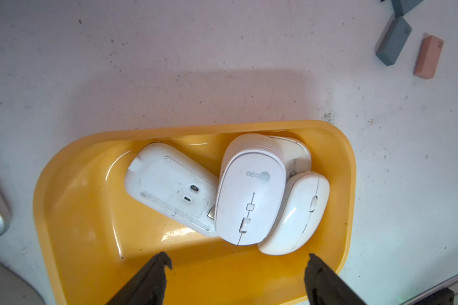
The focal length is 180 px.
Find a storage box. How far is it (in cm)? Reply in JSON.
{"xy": [79, 217], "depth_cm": 14.9}
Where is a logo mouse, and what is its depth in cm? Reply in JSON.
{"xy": [248, 194], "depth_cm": 16.3}
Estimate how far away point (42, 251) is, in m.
0.123
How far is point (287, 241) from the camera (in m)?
0.192
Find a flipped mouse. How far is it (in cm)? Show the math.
Pixel: (167, 185)
Edges: (165, 215), (194, 161)
Apparent span = sqrt((194 - 165)^2 + (215 - 161)^2) = 61 px
True span ≈ 5.3 cm
Depth = focal length * true span / apparent span = 180 * 5.3 / 61 = 15.6 cm
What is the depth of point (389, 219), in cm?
28.5
